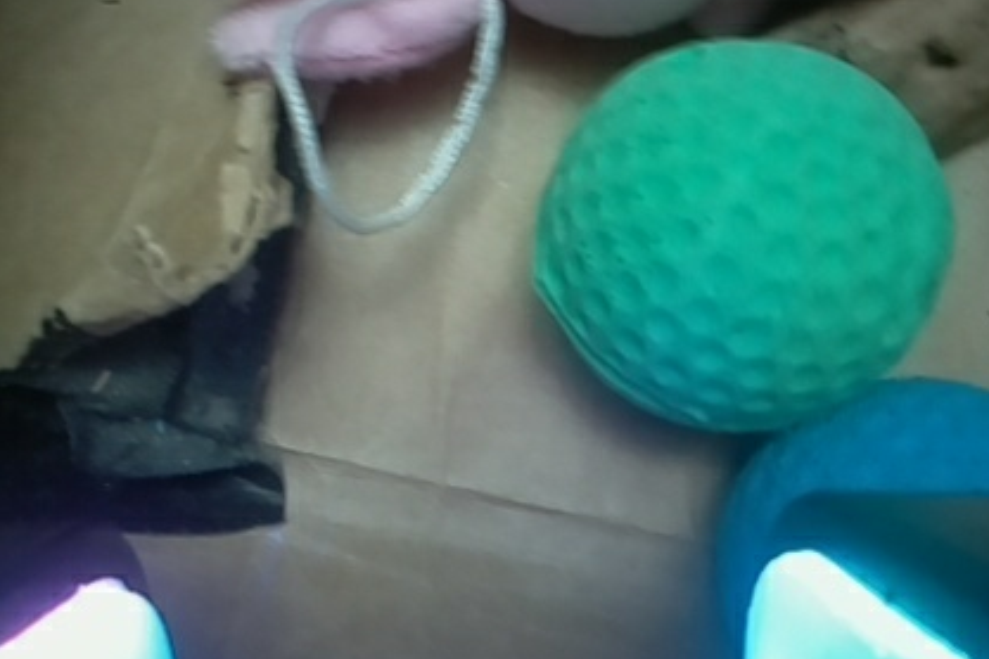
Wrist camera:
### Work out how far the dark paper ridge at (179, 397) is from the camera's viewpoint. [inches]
3.7 in

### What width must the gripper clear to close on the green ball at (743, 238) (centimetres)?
3.7 cm

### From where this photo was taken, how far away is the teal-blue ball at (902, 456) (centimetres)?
7.5 cm

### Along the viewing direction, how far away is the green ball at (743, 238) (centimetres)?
6.8 cm

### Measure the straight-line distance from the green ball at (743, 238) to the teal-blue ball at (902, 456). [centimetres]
2.9 cm

